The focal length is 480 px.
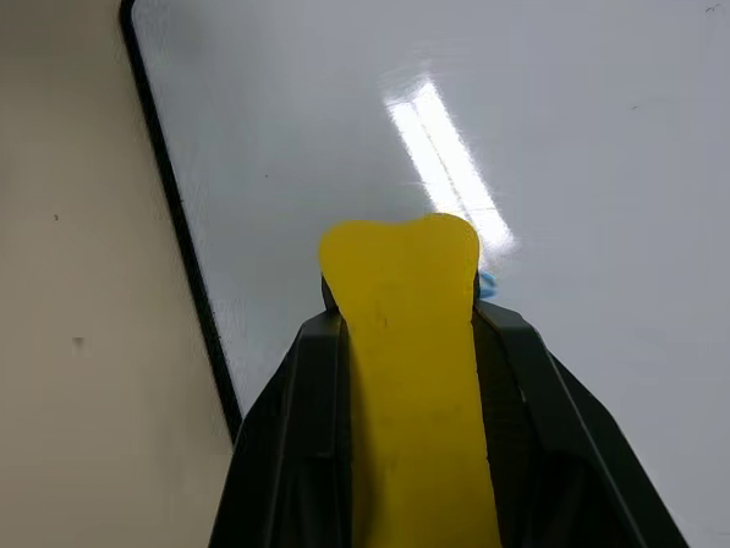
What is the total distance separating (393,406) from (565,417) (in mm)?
29

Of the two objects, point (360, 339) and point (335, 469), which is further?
point (360, 339)

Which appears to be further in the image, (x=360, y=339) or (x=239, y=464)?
(x=360, y=339)

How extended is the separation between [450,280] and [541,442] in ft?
0.131

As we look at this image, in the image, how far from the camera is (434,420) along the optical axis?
0.269 ft

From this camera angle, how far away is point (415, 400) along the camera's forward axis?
84 mm

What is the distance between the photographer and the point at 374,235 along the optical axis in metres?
0.099

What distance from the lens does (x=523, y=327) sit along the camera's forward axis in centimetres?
8.3

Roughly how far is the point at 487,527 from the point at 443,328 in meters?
0.034

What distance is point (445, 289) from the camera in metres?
0.095

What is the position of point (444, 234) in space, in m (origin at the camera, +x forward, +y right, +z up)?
(0.101, 0.017, 0.008)

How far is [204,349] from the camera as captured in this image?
0.502ft

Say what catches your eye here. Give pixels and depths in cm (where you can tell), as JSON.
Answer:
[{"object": "eraser", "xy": [410, 388], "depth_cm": 8.5}, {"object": "drawings", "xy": [486, 283]}]

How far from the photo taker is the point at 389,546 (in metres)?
0.074

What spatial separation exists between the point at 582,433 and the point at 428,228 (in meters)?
0.051

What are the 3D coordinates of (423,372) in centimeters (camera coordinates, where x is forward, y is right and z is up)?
(8.7, 1.1, -1.8)

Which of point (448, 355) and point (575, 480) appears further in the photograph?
point (448, 355)

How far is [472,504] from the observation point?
75 mm
